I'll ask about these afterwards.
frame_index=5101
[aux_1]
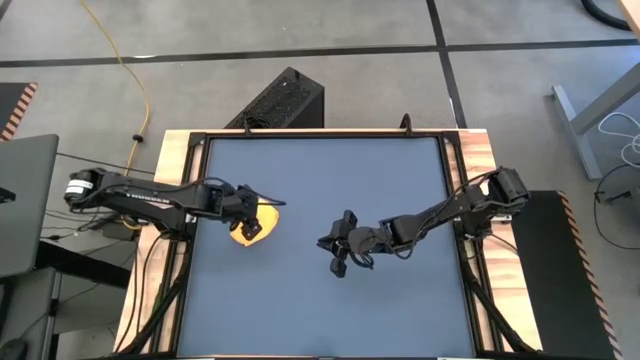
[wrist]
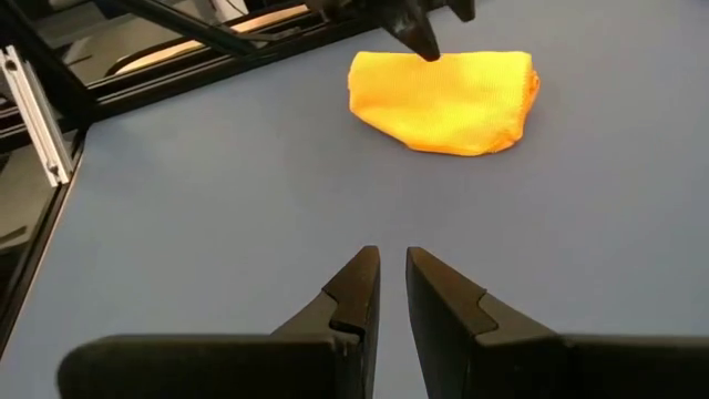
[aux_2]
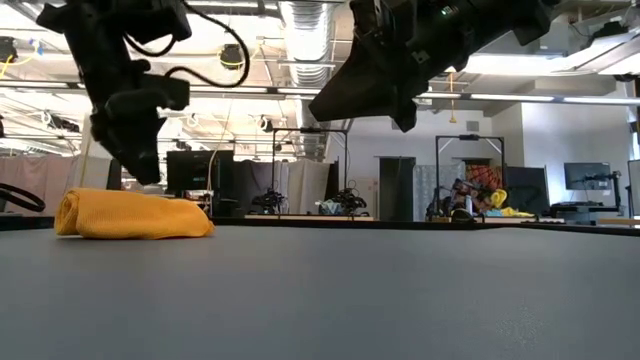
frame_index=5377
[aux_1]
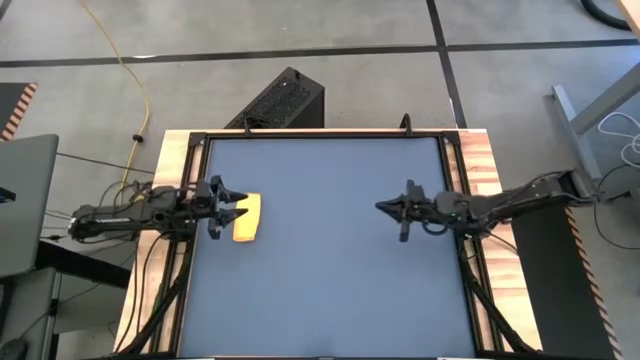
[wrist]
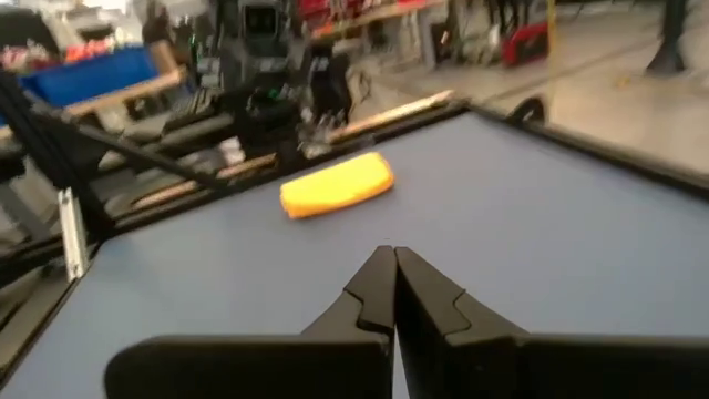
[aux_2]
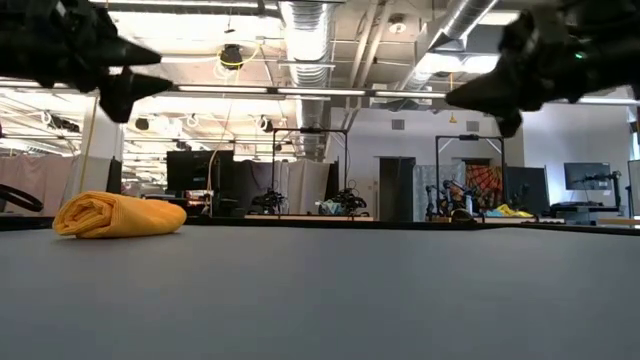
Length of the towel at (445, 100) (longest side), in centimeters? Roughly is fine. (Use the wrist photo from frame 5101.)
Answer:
16
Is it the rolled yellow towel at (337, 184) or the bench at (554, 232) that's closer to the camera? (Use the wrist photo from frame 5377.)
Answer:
bench
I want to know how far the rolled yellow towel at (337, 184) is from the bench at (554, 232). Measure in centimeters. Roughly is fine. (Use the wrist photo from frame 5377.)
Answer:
30
